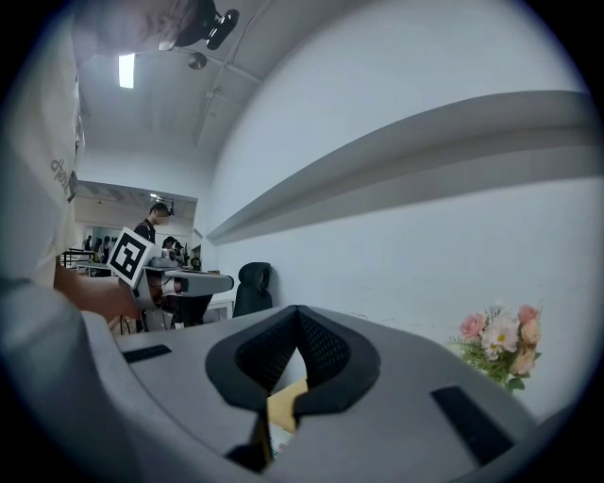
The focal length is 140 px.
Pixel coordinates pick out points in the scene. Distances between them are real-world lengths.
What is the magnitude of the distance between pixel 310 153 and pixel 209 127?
2.46 meters

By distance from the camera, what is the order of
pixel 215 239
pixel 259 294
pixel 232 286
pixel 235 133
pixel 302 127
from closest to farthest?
1. pixel 232 286
2. pixel 302 127
3. pixel 259 294
4. pixel 235 133
5. pixel 215 239

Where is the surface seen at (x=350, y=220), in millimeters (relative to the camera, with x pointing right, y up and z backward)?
(175, 66, -502)

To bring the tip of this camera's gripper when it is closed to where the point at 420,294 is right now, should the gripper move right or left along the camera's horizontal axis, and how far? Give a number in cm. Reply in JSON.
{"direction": "right", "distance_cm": 34.0}

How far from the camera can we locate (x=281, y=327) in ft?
0.28

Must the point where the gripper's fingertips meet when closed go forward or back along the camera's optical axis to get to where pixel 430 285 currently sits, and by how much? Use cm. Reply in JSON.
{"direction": "forward", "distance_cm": 19.7}

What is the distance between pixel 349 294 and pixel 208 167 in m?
2.95

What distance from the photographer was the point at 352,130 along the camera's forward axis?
32.9 centimetres

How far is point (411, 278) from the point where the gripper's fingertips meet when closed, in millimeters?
404

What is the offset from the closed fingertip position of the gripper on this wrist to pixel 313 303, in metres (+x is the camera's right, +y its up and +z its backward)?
(0.057, -0.231, -0.485)

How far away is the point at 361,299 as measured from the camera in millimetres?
444

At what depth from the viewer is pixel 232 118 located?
1.63 meters

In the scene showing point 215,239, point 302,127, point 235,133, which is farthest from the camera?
point 215,239

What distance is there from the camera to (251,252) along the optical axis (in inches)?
41.42

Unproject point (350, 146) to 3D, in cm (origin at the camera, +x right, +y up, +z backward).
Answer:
(13.6, 26.0, -35.2)

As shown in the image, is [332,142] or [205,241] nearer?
[332,142]

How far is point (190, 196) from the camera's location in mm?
1941

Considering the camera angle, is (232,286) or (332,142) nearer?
(232,286)

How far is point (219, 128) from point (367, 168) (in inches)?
100.39

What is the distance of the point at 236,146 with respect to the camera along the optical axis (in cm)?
122.3

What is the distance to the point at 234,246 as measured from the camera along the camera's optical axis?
1351 millimetres

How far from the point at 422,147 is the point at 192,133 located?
3283mm

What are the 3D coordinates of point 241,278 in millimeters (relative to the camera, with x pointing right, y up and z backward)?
(-415, -273, -907)

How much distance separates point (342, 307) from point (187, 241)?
22.769ft

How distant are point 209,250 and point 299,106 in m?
2.29

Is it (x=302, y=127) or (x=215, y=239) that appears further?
(x=215, y=239)

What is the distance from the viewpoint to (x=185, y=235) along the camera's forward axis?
5158mm
